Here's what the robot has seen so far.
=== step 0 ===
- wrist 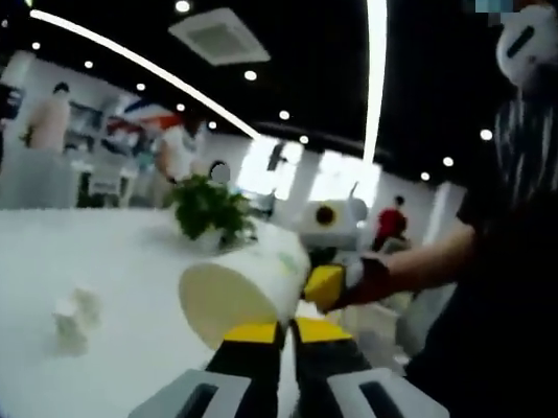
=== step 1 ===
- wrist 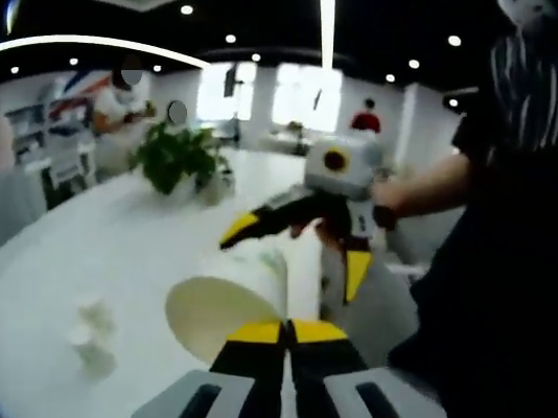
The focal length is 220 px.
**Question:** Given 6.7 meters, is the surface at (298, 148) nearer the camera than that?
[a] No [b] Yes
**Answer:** b

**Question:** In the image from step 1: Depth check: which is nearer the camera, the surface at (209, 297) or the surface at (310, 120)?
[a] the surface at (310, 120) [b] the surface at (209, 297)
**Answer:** b

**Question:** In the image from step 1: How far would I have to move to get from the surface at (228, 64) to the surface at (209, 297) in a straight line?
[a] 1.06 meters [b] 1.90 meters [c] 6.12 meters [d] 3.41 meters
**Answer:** c

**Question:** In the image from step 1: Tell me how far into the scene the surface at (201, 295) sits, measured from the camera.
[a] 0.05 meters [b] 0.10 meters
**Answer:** b

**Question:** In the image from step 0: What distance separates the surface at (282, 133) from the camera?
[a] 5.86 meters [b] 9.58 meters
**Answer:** a

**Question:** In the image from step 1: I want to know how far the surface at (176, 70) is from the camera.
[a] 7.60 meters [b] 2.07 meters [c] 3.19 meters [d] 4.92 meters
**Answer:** d

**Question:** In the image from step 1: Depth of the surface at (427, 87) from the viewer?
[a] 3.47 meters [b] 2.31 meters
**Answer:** a

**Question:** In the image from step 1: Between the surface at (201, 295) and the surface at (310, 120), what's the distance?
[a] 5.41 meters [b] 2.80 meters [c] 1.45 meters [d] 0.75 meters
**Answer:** a

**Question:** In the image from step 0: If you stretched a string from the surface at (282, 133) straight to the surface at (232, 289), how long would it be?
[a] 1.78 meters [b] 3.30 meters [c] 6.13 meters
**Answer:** c

